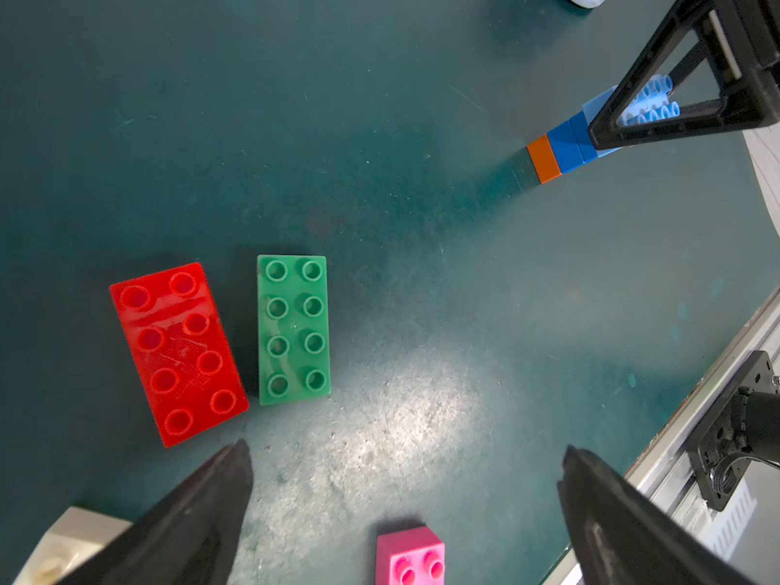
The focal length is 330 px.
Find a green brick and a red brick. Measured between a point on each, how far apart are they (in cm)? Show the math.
Green brick: pixel (293, 329), depth ≈ 15.1 cm
Red brick: pixel (179, 354), depth ≈ 13.2 cm
Offset across the image ≈ 4.0 cm
Depth offset = 15.1 − 13.2 = 1.9 cm
Total distance = √(offset across the image² + depth offset²) = √(4.0² + 1.9²) = 4.4 cm
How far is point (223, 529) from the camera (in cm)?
8.2
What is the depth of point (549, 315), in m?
0.248
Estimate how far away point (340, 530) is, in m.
0.167
